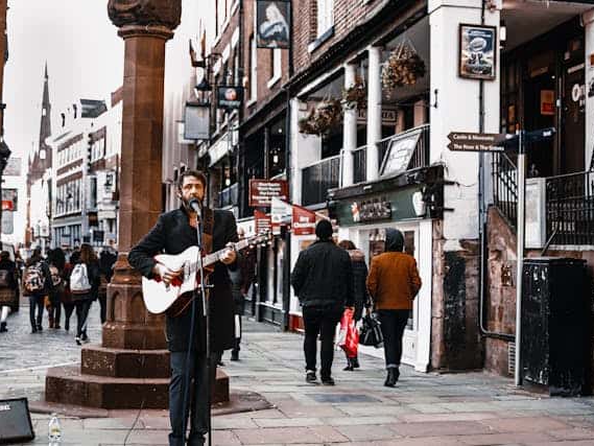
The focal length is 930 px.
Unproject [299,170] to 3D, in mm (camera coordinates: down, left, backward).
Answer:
(-1190, -47, -21097)

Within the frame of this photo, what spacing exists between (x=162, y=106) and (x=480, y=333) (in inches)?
222

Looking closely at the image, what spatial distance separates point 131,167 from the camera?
9.18 meters

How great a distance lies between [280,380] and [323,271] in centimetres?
149

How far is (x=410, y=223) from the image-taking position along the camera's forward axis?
1408cm

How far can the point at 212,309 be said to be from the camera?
6472 millimetres

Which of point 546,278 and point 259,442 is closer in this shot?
point 259,442

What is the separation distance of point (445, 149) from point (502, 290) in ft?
6.80

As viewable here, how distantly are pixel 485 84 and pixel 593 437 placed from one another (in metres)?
6.30

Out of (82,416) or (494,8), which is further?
(494,8)

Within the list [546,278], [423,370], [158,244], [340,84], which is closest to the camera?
[158,244]

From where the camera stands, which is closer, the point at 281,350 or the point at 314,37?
the point at 281,350

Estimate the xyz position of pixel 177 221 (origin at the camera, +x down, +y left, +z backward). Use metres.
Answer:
(-0.01, 0.85, -6.56)

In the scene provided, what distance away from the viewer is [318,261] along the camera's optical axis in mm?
10865

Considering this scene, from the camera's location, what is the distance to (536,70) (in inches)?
619

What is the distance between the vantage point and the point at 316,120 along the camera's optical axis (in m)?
18.2

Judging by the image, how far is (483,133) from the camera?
11892 mm

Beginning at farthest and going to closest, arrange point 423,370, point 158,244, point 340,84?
1. point 340,84
2. point 423,370
3. point 158,244

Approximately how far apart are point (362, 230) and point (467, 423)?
8.55 metres

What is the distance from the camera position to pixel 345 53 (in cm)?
1730

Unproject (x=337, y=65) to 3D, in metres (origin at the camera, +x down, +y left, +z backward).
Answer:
(-3.04, -0.79, -17.87)

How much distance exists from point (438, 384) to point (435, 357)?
1.29m

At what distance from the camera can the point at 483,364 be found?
490 inches
